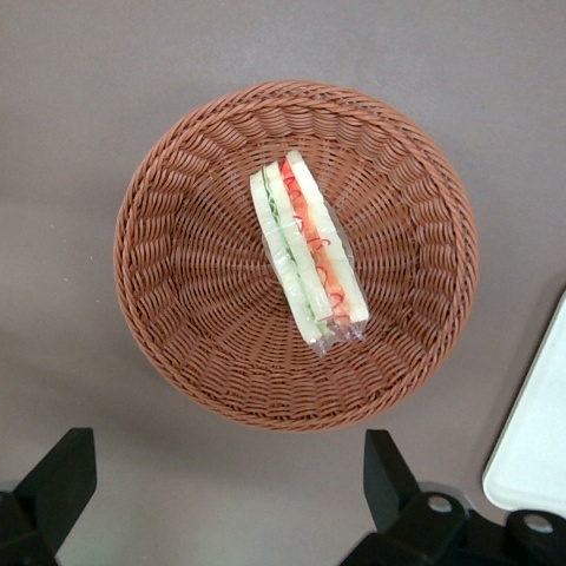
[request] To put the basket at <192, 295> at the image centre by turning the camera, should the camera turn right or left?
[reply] left
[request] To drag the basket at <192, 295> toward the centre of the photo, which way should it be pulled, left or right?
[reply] right
